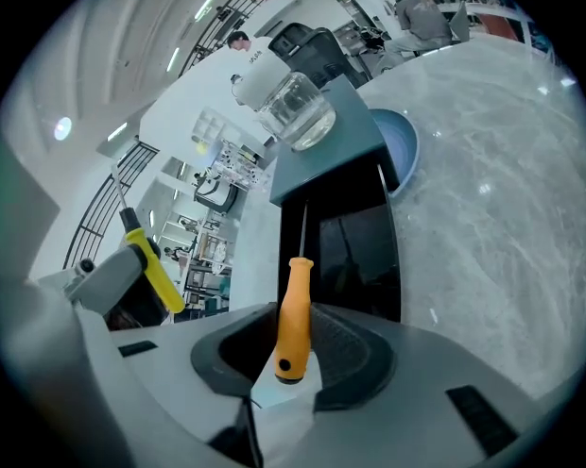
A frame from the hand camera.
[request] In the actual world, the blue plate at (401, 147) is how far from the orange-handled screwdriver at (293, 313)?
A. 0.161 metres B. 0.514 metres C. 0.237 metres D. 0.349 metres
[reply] C
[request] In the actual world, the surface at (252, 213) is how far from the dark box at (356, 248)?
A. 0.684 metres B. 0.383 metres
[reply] B
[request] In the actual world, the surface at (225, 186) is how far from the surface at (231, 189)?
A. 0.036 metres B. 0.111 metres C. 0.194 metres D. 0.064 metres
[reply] C
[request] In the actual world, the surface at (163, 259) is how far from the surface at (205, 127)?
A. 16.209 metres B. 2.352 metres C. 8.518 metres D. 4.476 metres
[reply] D
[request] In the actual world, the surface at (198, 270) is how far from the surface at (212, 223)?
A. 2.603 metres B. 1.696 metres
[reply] A
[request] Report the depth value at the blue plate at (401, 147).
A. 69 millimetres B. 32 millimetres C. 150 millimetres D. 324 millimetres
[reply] C
